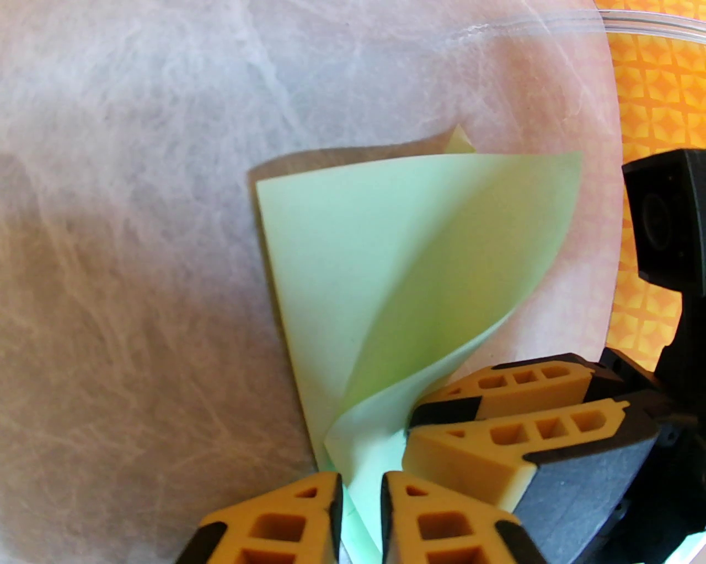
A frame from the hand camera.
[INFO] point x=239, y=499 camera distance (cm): 7.8
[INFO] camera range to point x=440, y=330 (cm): 11.5
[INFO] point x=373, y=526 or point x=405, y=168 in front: point x=405, y=168
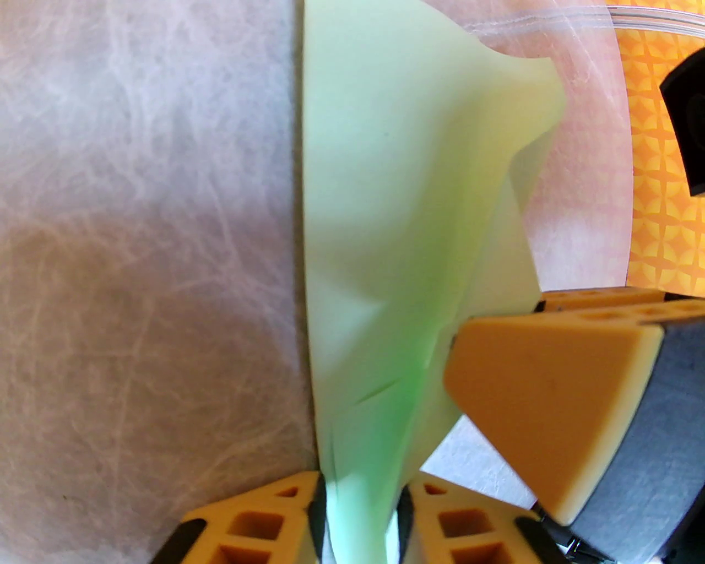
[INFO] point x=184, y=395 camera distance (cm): 6.5
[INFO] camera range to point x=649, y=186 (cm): 43.2
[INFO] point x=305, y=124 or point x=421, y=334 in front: point x=305, y=124
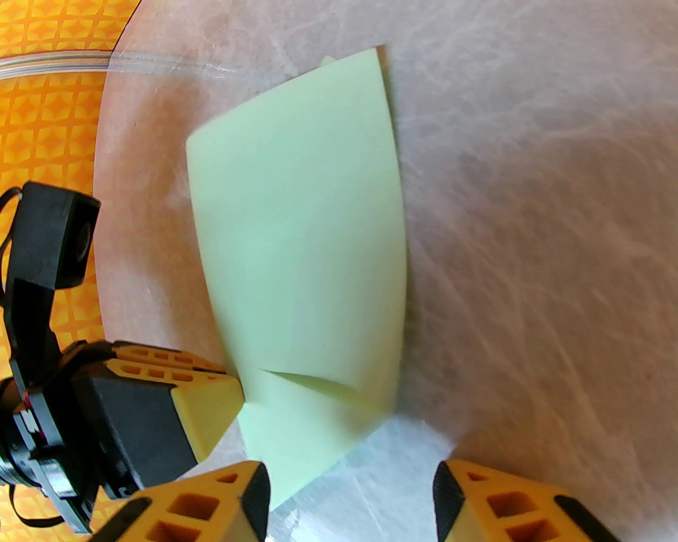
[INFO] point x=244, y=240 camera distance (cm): 13.9
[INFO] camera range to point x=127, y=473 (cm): 11.8
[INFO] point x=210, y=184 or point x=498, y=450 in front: point x=498, y=450
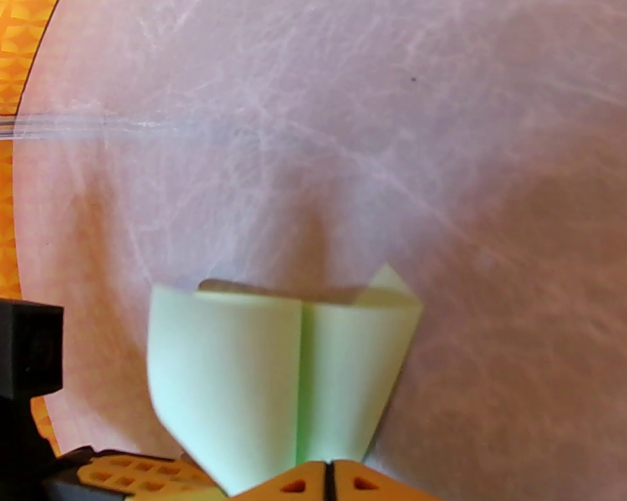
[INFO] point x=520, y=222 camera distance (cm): 6.8
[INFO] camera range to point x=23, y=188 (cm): 43.7
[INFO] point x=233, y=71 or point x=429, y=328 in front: point x=429, y=328
